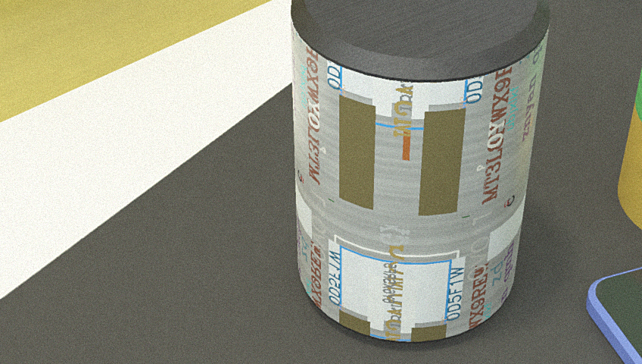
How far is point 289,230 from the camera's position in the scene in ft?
1.344

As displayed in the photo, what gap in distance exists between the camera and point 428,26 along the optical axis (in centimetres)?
30.9

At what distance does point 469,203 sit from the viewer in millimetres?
328

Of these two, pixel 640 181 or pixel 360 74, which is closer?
pixel 360 74

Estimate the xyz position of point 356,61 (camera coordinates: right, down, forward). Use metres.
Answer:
(0.009, -0.032, 0.301)

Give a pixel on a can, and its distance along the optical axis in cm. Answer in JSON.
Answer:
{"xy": [412, 158], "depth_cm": 31.3}

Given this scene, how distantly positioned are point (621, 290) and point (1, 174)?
0.234 metres

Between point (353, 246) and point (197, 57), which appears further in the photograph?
point (197, 57)

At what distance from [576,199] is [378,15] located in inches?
5.65

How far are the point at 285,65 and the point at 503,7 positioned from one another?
0.186 metres

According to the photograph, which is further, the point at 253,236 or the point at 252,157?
the point at 252,157

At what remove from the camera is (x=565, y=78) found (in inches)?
18.94

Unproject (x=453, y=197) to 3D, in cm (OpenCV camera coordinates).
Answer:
(3.8, 0.4, 32.4)

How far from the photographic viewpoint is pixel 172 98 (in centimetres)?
47.2

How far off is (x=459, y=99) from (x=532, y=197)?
0.428 ft

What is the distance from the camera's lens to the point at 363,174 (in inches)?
12.68

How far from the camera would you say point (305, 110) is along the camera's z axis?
32.8 centimetres

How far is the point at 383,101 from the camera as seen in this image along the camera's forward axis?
11.93 inches
